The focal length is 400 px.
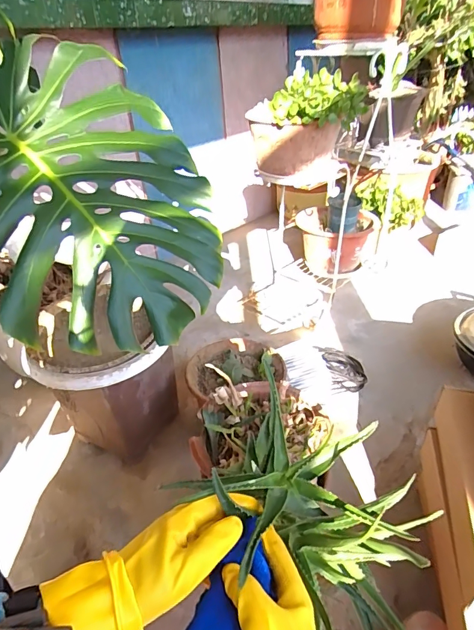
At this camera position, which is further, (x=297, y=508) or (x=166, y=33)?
(x=166, y=33)

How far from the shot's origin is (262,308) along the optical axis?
1.460 metres

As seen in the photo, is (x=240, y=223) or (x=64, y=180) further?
(x=240, y=223)

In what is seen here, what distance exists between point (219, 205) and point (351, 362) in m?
1.086

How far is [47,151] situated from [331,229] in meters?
0.990

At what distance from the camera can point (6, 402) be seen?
3.703 feet

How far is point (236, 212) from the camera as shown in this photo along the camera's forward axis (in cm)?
201.6

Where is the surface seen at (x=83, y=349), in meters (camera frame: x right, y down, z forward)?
(-0.206, 0.046, 0.535)

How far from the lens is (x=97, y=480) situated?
0.927 meters

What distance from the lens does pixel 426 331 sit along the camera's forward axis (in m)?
1.307

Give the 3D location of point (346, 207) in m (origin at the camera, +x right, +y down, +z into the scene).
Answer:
(0.338, -0.332, 1.226)

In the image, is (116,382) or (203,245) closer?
(203,245)

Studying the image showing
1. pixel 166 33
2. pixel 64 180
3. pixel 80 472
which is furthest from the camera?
pixel 166 33

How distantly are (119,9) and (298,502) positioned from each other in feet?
4.500

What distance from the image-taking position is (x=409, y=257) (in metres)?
1.744

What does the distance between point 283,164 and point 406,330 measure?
0.696 meters

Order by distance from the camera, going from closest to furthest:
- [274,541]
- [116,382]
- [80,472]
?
[274,541] → [116,382] → [80,472]

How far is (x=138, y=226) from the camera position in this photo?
559 mm

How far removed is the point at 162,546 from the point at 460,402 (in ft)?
2.109

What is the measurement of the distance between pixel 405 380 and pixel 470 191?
136.8 cm

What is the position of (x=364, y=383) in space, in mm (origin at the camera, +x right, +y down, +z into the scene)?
(353, 190, 1105)

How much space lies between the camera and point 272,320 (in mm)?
1386

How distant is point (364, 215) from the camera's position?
1.412 meters
